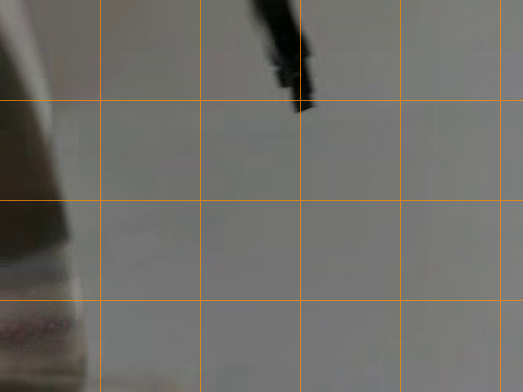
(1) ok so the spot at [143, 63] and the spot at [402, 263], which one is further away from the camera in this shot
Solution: The spot at [402, 263]
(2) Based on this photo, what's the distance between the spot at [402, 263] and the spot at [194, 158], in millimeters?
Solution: About 204mm
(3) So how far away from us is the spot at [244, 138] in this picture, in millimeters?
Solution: About 404mm
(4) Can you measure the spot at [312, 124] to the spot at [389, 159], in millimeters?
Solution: About 75mm
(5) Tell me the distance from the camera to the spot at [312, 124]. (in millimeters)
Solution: About 411mm
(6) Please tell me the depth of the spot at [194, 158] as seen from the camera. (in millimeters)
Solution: About 401mm
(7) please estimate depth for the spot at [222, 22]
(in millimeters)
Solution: About 379mm
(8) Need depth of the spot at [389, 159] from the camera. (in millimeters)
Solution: About 426mm
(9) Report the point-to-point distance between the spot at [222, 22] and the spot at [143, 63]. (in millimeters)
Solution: About 68mm
